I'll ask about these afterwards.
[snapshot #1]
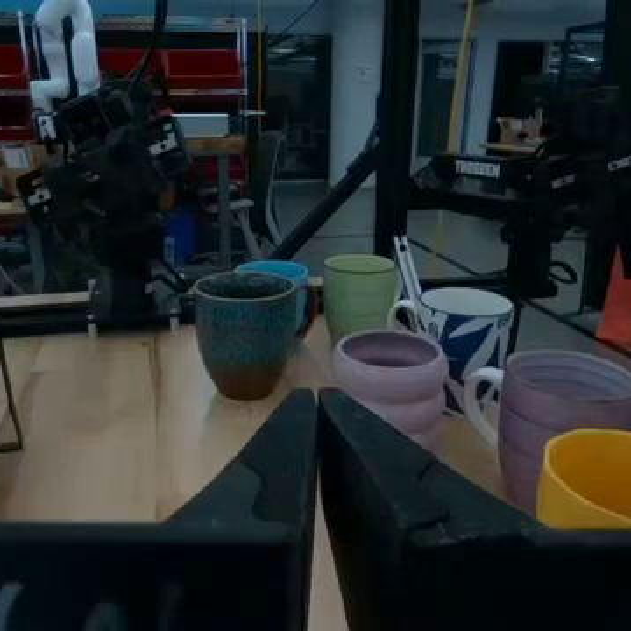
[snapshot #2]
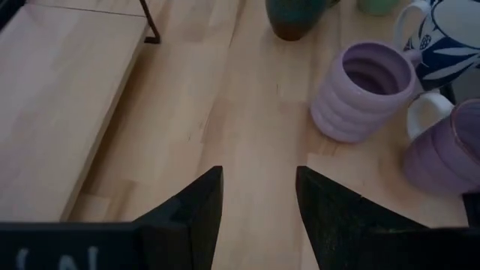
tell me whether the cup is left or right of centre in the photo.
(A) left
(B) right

(B)

